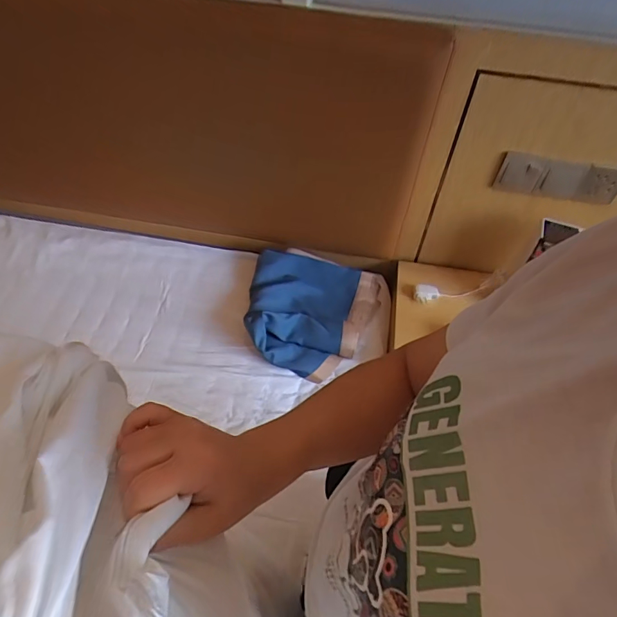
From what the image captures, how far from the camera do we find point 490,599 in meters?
0.22

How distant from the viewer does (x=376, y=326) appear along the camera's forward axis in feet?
3.59

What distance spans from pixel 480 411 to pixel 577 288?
9.8 centimetres

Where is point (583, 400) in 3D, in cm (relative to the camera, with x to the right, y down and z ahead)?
(13.9, 4.6, 22.2)

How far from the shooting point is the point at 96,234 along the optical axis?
1.20 m

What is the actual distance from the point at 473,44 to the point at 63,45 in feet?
2.20

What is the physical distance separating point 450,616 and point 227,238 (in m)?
1.05

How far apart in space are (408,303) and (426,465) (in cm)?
80.3

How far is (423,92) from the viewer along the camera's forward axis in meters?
0.75

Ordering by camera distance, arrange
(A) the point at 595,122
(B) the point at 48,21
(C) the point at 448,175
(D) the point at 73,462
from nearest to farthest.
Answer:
1. (D) the point at 73,462
2. (B) the point at 48,21
3. (A) the point at 595,122
4. (C) the point at 448,175

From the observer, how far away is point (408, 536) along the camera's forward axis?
10.38 inches

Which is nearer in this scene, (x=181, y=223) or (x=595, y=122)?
(x=595, y=122)

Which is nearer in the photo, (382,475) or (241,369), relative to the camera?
(382,475)

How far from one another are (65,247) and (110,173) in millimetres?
266

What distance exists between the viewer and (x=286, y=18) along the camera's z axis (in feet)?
2.31

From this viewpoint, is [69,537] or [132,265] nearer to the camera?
[69,537]

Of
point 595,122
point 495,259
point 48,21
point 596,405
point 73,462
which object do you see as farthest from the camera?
point 495,259

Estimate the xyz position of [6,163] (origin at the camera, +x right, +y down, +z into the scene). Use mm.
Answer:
(-691, -331, 1009)

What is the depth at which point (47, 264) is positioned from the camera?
1132 mm

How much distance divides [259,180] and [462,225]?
46.8 cm

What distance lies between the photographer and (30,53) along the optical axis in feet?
2.52

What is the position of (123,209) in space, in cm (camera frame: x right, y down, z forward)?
(-47.3, -25.4, 112.9)

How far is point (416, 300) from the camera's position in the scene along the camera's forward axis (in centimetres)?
107.8
